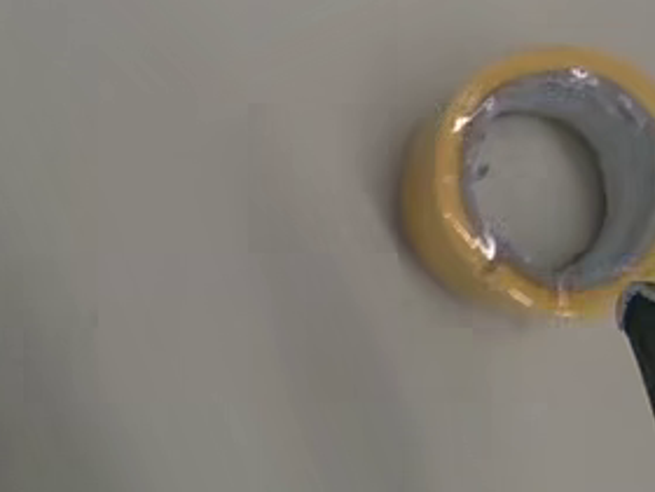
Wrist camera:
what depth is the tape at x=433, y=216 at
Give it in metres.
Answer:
0.15 metres
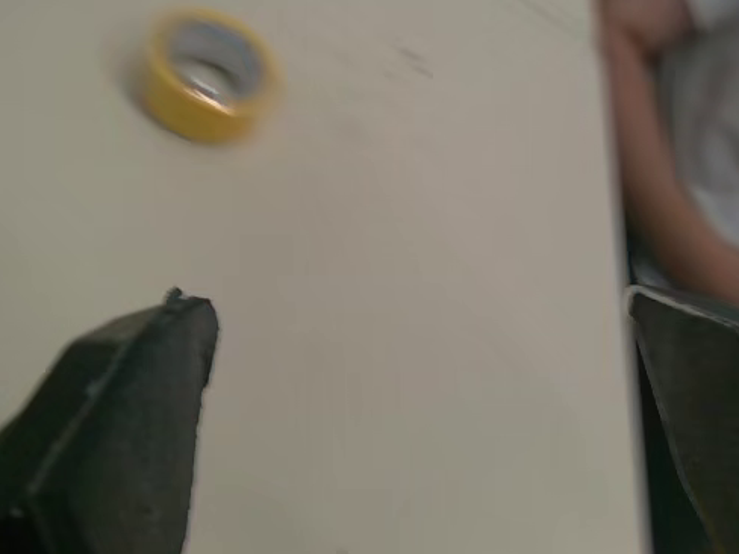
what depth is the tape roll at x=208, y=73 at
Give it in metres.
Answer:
0.20 metres
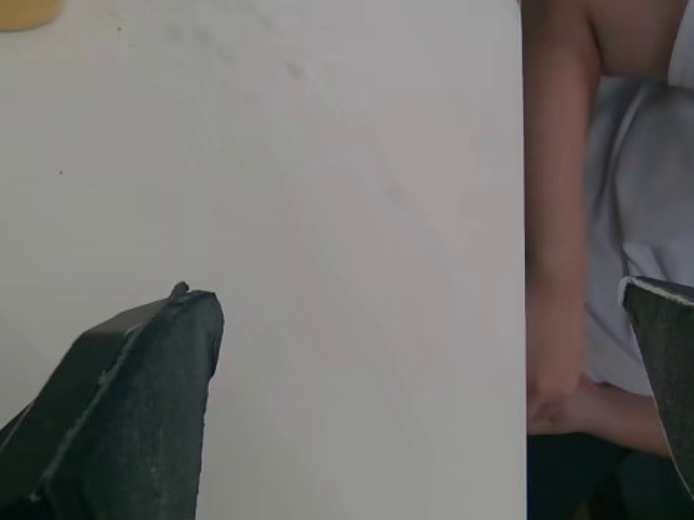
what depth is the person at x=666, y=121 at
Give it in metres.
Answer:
0.49 metres
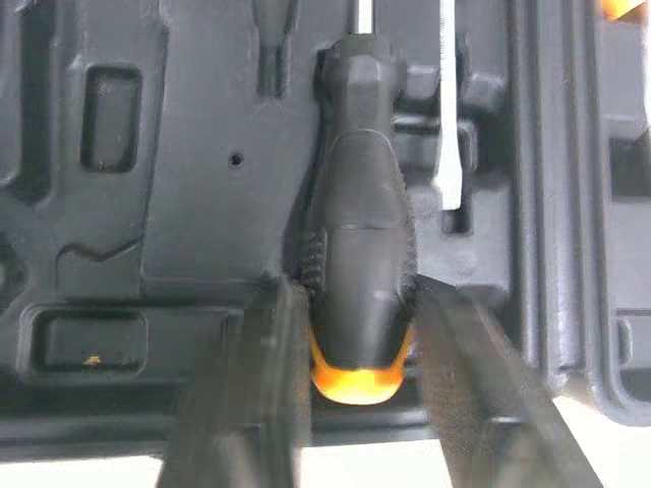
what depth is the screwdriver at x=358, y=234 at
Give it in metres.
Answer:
0.08 metres
